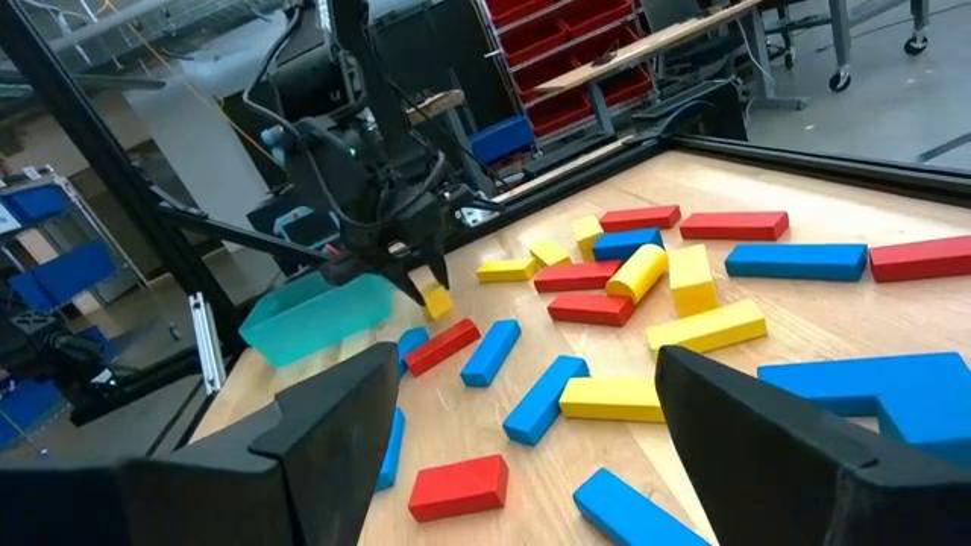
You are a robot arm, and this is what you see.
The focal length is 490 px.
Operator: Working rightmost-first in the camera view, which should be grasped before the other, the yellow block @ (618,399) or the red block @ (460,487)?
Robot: The yellow block.
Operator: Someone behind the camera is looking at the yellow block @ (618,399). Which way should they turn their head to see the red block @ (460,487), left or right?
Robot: Left.
